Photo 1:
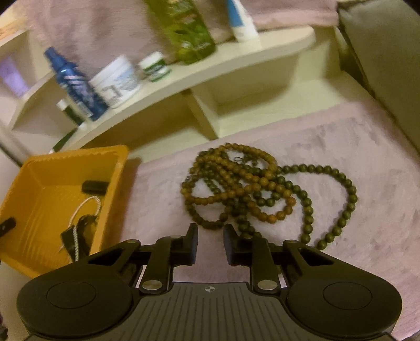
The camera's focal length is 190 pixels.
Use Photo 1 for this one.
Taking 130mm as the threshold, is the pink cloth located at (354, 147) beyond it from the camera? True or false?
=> True.
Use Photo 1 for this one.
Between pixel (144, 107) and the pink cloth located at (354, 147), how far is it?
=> 255mm.
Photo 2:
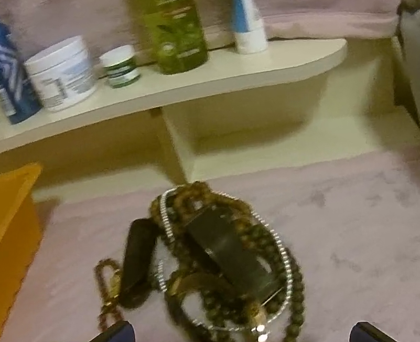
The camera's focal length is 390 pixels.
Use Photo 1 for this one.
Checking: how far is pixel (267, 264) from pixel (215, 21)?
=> 285mm.
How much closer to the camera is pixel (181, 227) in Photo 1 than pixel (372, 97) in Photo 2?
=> 215mm.
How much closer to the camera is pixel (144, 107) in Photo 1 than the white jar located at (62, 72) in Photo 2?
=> 138mm.
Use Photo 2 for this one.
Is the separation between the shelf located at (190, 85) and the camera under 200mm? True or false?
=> False.
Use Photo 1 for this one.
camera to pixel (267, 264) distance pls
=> 67mm.
